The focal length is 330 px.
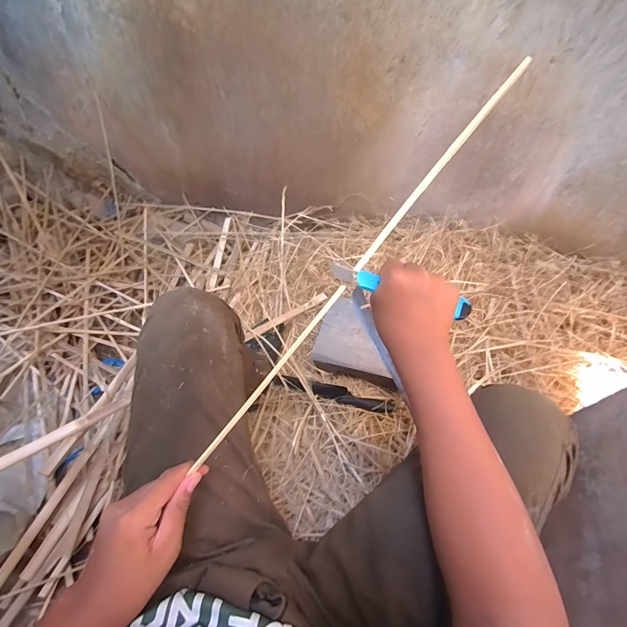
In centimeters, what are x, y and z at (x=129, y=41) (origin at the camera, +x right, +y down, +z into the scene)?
(-46.5, -68.7, 83.5)

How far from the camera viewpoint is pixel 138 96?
0.948 metres

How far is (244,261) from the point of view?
103.9 cm

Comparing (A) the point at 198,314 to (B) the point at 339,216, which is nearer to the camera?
(A) the point at 198,314

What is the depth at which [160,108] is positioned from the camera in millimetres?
968

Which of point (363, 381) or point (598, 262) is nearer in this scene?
point (363, 381)

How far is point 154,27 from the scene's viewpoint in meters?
0.794

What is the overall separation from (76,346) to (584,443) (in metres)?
1.123

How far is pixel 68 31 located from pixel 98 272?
62.0 centimetres

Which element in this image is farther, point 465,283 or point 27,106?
point 27,106

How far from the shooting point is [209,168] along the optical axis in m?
1.104

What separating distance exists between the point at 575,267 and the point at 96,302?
4.468 ft

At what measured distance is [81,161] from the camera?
1.197m

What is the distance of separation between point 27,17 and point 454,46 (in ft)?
3.518

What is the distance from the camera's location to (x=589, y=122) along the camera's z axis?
2.308 feet

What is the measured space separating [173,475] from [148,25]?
1004 mm

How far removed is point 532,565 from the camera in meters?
0.240

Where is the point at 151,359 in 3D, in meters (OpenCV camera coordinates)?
(-0.190, 0.053, 0.387)

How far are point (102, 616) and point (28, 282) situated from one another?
0.965 m

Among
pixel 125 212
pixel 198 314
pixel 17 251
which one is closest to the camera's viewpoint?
pixel 198 314

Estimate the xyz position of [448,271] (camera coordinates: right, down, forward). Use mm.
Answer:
(353, -110, 867)

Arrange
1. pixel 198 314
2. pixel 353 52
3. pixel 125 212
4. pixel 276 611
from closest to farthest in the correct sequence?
pixel 276 611 → pixel 198 314 → pixel 353 52 → pixel 125 212

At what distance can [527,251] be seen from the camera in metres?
0.883
